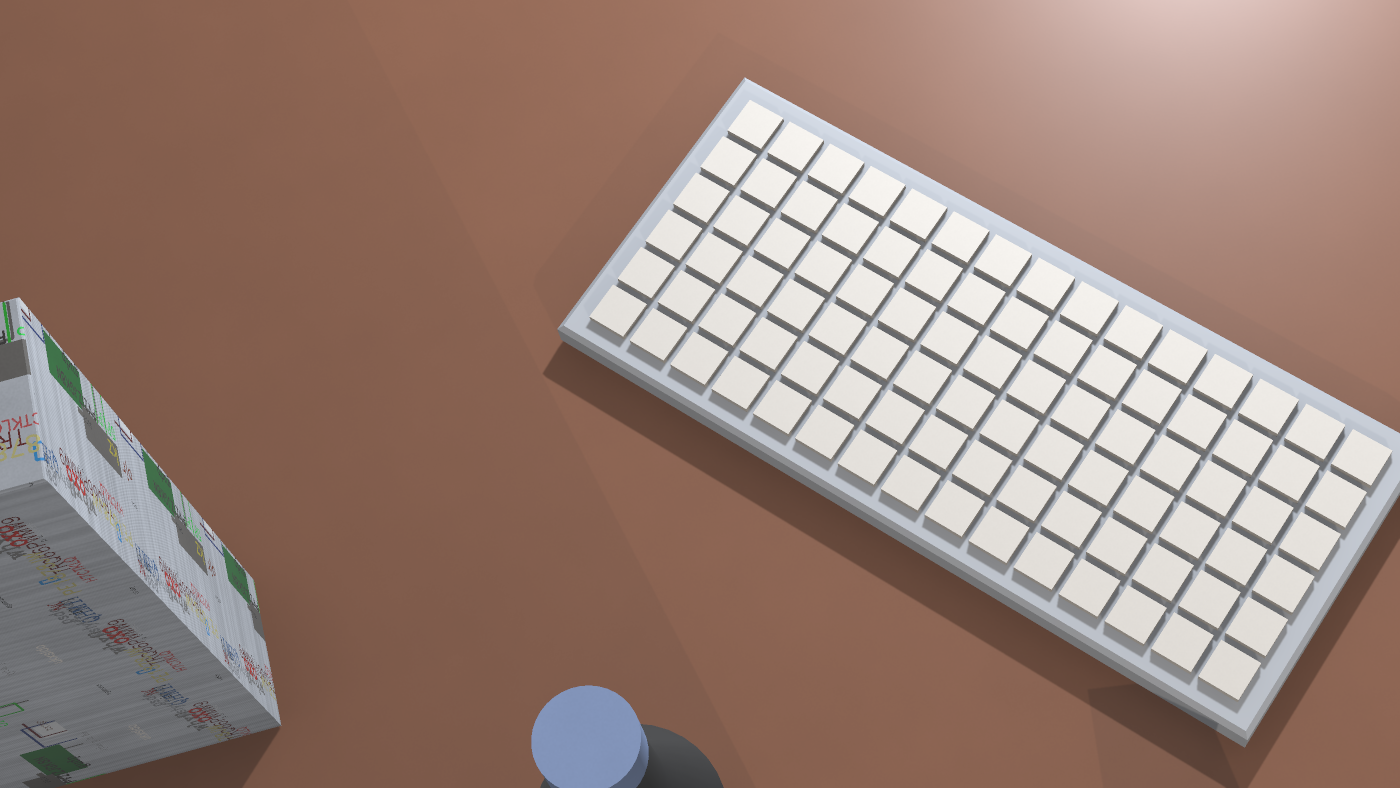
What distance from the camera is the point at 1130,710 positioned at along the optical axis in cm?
90.1

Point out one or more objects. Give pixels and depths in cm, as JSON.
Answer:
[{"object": "keyboard", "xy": [996, 405], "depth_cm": 93.7}]

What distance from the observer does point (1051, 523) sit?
913 mm

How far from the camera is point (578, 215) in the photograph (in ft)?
3.288

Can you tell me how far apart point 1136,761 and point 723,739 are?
14.8 cm

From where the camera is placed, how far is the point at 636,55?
1.028 metres

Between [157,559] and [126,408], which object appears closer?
[157,559]

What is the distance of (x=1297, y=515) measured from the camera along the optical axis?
2.979ft

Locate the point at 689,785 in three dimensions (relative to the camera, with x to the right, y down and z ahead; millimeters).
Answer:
(-3, 115, 740)

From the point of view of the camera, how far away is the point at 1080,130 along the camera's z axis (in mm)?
994

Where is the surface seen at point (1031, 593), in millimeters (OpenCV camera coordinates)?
(120, 72, 907)

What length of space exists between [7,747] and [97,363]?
18.1cm

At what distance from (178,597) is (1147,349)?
14.42 inches

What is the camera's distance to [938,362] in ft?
3.104

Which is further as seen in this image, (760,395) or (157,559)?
(760,395)

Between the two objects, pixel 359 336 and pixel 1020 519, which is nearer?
pixel 1020 519

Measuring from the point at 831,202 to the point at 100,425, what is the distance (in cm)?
31.9

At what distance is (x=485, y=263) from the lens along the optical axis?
0.998 m
